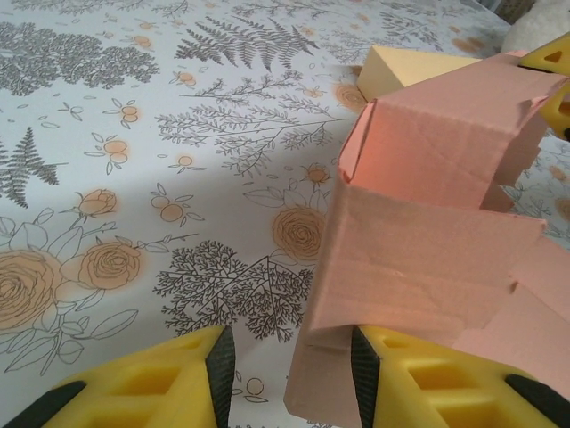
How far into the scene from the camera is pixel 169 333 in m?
0.157

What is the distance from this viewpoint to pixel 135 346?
150mm

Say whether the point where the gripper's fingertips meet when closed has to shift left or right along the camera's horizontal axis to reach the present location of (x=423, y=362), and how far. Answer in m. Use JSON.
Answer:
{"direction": "right", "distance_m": 0.026}

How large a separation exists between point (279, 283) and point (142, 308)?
0.226ft

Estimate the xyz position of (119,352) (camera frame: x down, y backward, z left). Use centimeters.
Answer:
(5.9, -14.7, 7.2)

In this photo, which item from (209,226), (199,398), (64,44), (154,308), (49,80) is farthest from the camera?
(64,44)

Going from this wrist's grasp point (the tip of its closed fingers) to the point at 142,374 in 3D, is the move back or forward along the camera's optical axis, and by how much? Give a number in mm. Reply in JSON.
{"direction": "back", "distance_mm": 23}

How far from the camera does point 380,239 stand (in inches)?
3.00

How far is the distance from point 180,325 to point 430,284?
0.120m

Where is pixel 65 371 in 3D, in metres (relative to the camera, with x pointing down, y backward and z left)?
(0.063, -0.138, 0.090)

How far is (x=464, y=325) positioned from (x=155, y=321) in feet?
0.423

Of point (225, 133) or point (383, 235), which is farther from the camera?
point (225, 133)

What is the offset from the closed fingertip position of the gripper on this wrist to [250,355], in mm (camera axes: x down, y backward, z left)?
(31, -67, 19)

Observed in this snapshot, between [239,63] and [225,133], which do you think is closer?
[225,133]

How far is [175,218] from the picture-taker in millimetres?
195

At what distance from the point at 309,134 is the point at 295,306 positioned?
0.476 ft

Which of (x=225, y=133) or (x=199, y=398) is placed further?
(x=225, y=133)

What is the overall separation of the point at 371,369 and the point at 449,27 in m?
0.600

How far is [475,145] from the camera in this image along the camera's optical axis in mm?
83

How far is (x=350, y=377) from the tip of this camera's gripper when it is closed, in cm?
2.5

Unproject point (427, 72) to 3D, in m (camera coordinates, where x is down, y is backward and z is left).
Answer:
(-0.125, -0.304, -0.123)

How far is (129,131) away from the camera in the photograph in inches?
8.90

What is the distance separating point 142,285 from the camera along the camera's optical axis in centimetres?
16.7

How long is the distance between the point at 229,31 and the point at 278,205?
21.9 cm

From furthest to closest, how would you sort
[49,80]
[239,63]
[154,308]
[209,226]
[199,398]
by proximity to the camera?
[239,63] > [49,80] > [209,226] > [154,308] > [199,398]

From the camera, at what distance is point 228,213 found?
0.677 ft

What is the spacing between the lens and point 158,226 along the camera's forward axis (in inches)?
7.44
